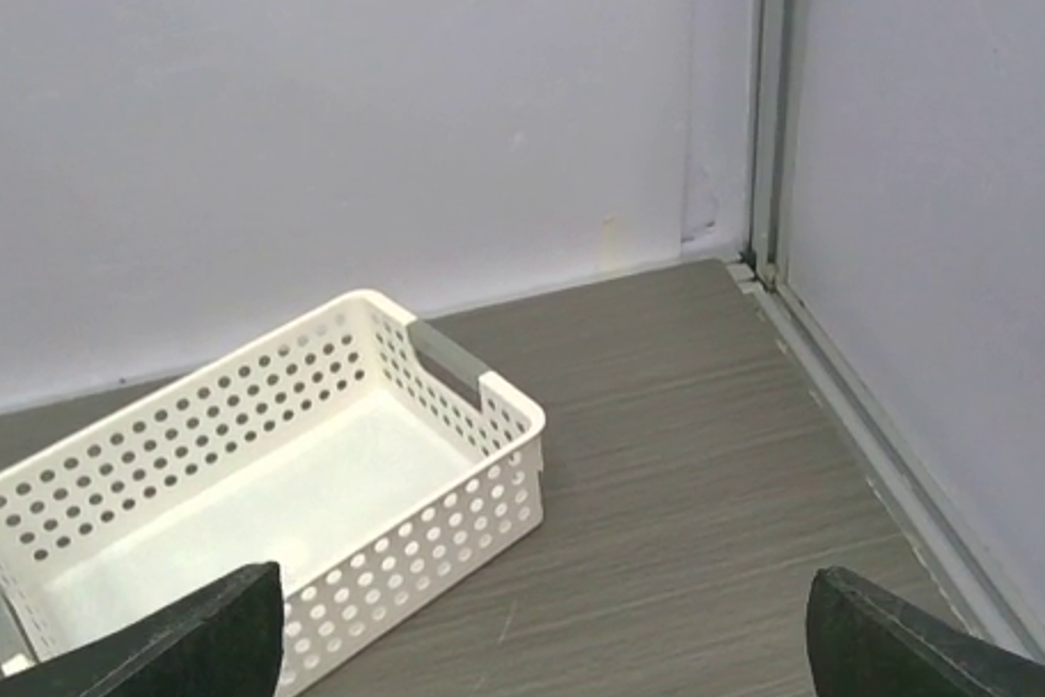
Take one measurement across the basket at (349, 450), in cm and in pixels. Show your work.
Physical size ≈ 29.9 cm
Edges: (1, 661), (519, 392)
Size in pixels = √((519 − 1)² + (661 − 392)²) = 584 px
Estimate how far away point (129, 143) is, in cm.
63.0
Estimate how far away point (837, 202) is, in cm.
63.1
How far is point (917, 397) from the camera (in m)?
0.581
